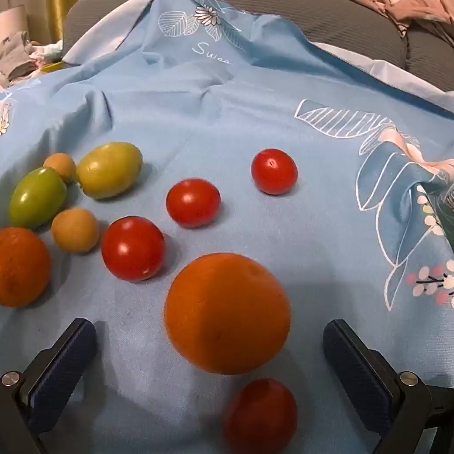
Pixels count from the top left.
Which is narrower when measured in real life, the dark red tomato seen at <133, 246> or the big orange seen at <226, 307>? dark red tomato
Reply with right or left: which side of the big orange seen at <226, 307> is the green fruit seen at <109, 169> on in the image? left
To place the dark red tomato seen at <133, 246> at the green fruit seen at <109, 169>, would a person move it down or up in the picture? up
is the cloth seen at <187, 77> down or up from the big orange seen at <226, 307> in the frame up
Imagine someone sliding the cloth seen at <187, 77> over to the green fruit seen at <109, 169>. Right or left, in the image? left
